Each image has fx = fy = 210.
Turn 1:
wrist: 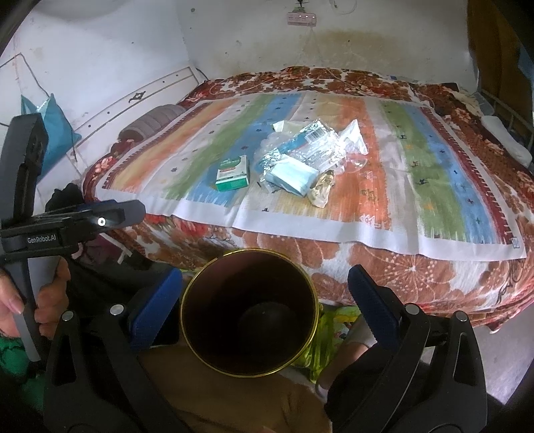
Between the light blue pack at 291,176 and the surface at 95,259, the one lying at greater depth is the surface at 95,259.
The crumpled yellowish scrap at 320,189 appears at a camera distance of 14.0 inches.
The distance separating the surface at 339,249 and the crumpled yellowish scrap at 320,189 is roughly 4.4 inches.
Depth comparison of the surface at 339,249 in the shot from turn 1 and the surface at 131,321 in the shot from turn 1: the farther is the surface at 339,249 in the shot from turn 1.
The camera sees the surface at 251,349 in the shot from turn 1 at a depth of 17.1 inches.
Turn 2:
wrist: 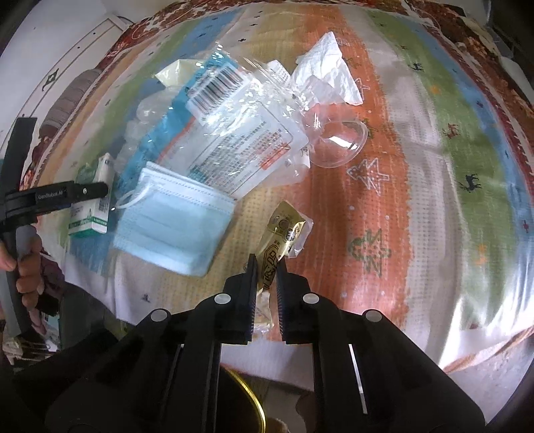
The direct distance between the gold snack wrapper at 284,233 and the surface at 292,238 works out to 0.2 inches.
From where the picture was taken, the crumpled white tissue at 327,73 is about 8.0 inches away.
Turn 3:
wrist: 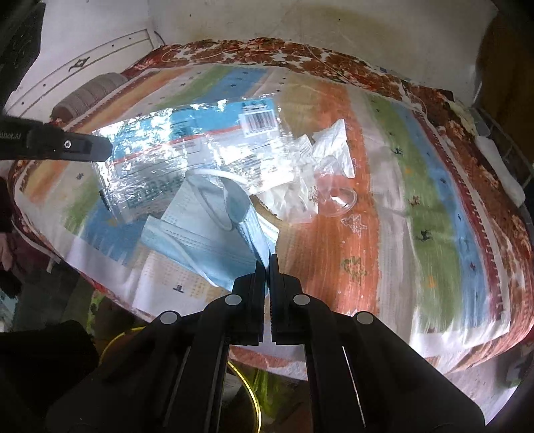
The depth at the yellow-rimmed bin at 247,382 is 7.3 inches.
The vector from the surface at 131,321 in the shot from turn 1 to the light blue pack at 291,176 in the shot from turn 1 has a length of 13.8 inches.
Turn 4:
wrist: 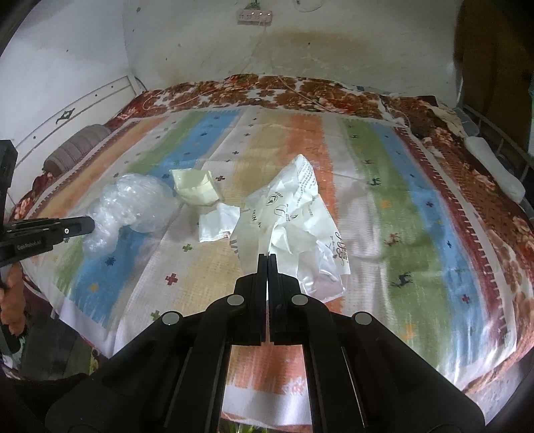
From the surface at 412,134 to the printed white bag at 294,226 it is 32.0 inches.
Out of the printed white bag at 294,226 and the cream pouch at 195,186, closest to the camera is the printed white bag.
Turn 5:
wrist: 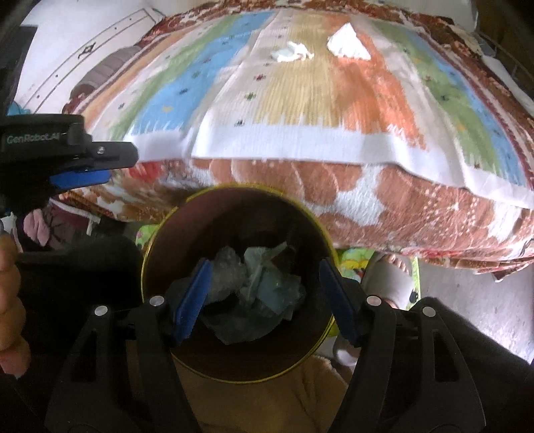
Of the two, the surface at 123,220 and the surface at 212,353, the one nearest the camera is the surface at 212,353.
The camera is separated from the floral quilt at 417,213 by 7.8 inches.
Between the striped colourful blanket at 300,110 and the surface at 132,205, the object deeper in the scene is the surface at 132,205.
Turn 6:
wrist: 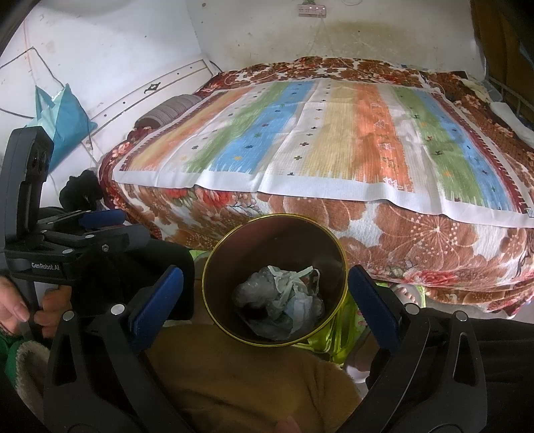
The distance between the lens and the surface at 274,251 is 18.2 inches.
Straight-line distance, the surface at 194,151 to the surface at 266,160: 9.9 inches.
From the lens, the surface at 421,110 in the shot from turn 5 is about 8.3 inches away.
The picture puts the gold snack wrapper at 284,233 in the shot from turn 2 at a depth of 4.4 inches.
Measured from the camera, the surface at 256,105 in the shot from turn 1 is 34.2 inches away.
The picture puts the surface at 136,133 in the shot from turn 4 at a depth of 27.4 inches.
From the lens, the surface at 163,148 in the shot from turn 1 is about 28.0 inches away.
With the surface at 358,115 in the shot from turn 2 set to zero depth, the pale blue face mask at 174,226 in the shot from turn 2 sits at -2.2 inches.
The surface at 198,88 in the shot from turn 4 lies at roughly 38.2 inches from the camera.
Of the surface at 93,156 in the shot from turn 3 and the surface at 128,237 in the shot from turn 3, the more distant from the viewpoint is the surface at 128,237 in the shot from turn 3.
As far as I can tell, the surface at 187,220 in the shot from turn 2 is 5.6 inches from the camera.
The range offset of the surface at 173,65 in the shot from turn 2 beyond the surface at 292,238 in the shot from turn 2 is 3.5 inches.
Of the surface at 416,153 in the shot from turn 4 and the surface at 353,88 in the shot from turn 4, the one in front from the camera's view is the surface at 416,153 in the shot from turn 4.
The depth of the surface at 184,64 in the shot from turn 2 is 8.0 inches.
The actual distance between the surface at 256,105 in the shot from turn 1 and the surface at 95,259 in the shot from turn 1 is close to 40.2 inches.
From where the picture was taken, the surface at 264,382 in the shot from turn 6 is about 9.4 inches away.
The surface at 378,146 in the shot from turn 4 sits 20.9 inches from the camera.
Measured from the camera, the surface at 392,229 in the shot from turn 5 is 8.9 inches away.
